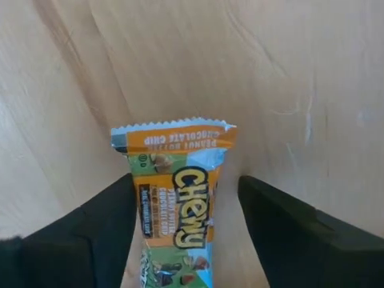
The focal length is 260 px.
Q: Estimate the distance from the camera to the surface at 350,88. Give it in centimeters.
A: 9.8 centimeters
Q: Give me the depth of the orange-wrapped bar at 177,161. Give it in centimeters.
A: 8.5 centimeters
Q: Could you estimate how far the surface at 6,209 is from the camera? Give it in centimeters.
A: 11.9 centimeters
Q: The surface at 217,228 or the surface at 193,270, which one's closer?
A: The surface at 193,270
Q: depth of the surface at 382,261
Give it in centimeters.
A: 4.8 centimeters
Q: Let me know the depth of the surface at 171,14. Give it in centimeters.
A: 8.8 centimeters
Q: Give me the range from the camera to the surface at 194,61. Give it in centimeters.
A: 9.4 centimeters
